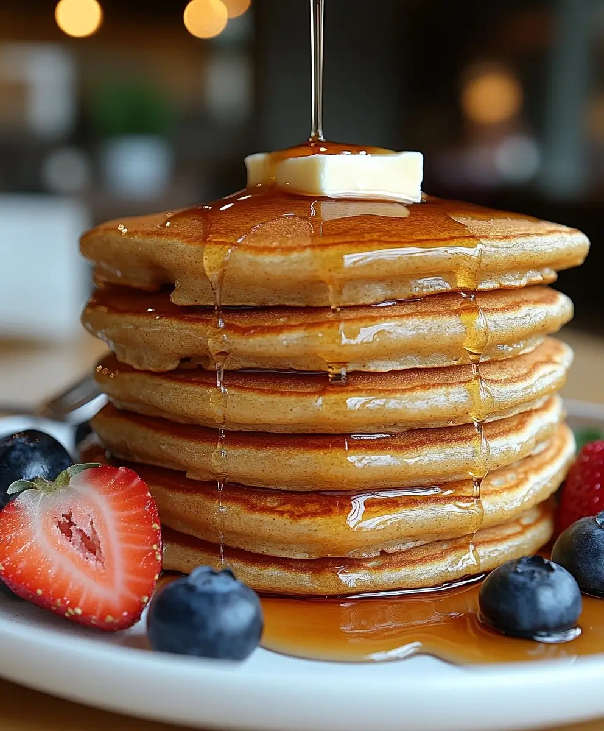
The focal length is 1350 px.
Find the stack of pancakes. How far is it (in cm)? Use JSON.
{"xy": [337, 386], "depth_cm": 26.4}
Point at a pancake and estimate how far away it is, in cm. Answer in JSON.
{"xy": [329, 251], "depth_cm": 25.7}
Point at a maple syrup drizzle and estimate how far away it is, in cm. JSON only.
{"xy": [218, 356], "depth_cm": 26.8}
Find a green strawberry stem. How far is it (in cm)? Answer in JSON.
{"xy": [50, 483], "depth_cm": 25.6}
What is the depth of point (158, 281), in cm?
28.5
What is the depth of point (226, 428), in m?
0.270
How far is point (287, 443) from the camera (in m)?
0.267
